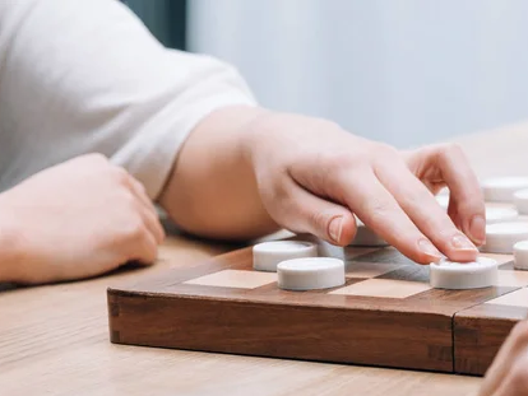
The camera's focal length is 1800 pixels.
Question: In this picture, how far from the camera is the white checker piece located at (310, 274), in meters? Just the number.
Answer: 0.82

